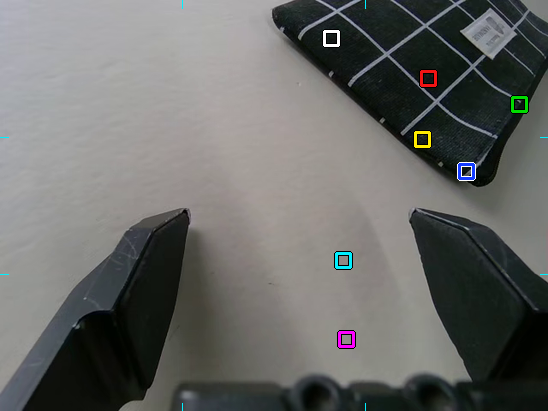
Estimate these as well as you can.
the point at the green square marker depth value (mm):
175
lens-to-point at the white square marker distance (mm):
163
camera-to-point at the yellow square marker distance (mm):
152
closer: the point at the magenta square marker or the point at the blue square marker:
point at the magenta square marker
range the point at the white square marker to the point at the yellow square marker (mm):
65
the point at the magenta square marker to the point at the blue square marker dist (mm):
92
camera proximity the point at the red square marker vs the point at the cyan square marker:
point at the cyan square marker
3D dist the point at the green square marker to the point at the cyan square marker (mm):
137
